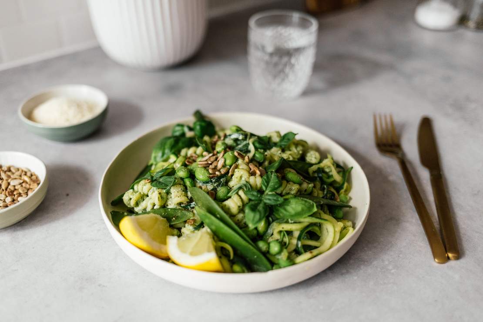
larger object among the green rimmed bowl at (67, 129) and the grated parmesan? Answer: The green rimmed bowl.
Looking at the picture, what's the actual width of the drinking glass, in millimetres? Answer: Roughly 77 mm.
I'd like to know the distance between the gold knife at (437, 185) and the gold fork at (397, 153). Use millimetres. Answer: Roughly 65 mm.
